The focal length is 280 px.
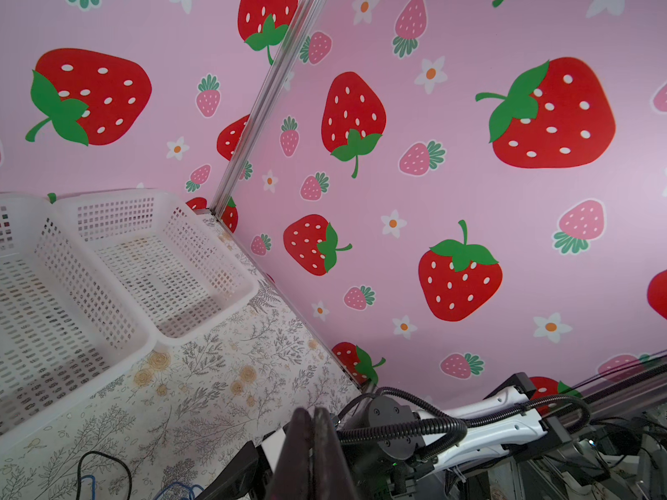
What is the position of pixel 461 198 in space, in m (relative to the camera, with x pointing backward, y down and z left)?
(-0.633, -0.102, -0.273)

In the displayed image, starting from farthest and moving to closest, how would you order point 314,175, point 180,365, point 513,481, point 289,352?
1. point 513,481
2. point 314,175
3. point 289,352
4. point 180,365

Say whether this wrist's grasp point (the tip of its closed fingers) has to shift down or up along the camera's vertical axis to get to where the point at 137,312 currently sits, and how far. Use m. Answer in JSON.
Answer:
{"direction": "down", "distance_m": 0.040}

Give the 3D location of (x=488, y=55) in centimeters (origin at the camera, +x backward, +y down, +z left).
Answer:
(-56.5, -34.0, -28.8)

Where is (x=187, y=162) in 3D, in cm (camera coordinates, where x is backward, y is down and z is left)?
(-73.6, -22.0, 39.7)

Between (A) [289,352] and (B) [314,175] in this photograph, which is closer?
(A) [289,352]

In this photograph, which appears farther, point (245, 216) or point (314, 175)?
point (245, 216)

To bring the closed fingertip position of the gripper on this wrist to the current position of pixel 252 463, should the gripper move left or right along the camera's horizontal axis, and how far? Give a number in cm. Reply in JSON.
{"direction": "left", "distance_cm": 7.1}

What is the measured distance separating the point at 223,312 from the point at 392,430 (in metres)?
0.389

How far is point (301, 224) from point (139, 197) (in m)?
0.410

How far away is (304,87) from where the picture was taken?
740 millimetres

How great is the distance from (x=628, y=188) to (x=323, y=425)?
27.04 inches

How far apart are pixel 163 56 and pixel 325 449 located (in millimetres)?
687

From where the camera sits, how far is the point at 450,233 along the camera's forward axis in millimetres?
657

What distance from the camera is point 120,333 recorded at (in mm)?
440

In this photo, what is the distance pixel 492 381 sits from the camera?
0.687m

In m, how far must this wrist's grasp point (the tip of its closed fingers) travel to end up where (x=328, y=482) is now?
0.033

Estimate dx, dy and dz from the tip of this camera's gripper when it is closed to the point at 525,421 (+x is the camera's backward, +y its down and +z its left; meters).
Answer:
(-0.307, 0.166, -0.272)

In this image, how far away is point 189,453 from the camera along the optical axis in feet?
1.437

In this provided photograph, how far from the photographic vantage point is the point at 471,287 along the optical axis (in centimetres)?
66.2

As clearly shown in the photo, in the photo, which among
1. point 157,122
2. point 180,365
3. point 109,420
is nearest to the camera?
point 109,420

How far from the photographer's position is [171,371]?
505 millimetres

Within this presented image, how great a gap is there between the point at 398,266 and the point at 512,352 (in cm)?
30.6

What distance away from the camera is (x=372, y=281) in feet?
2.508

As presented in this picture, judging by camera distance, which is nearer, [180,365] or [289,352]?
[180,365]

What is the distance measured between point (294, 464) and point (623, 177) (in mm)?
698

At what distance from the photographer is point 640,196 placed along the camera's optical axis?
0.521 m
